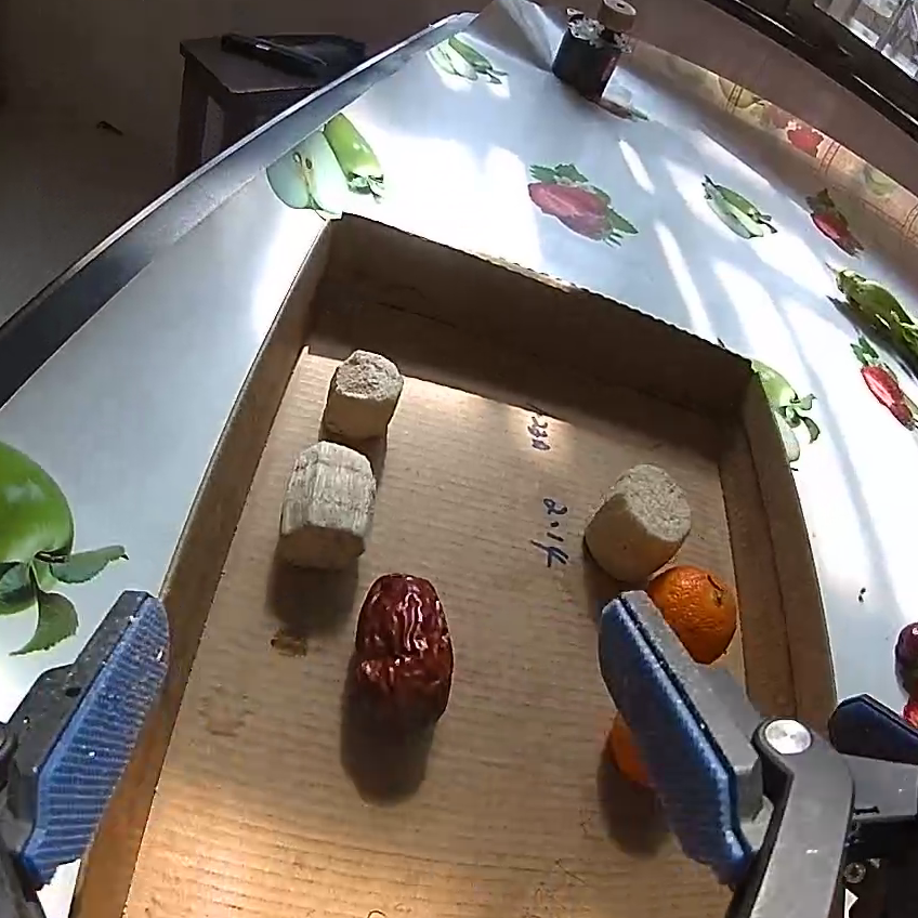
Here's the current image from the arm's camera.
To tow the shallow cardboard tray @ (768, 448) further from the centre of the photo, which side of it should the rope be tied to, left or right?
right
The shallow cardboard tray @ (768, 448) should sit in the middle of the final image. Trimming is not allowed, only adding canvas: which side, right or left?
right
